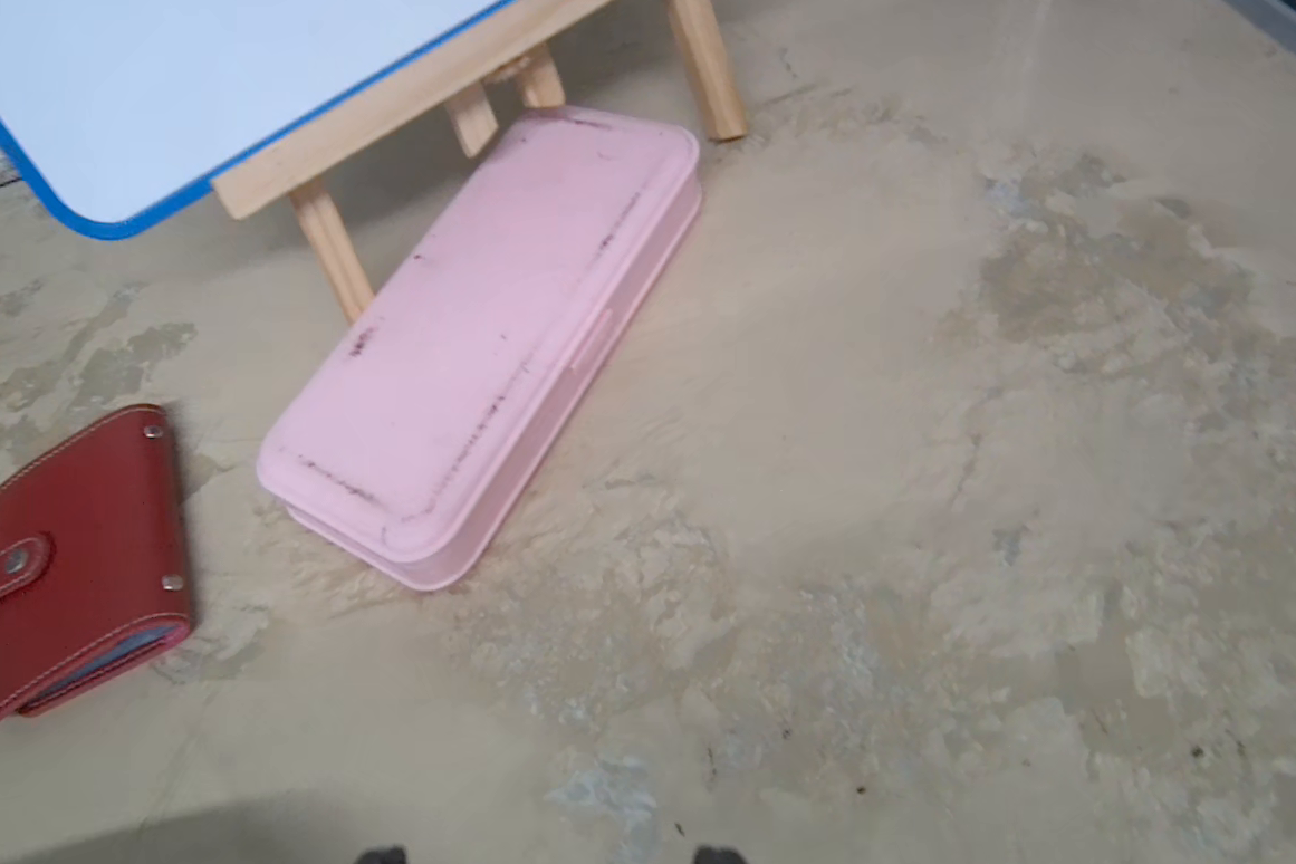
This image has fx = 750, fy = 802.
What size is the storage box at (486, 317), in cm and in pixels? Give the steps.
Physical span ~ 20.0 cm
Edge pixels: (342, 545), (616, 115)
Apparent span = sqrt((616 - 342)**2 + (545 - 115)**2) = 510 px
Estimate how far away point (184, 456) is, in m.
0.323
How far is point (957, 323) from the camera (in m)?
0.264
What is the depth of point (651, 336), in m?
0.294
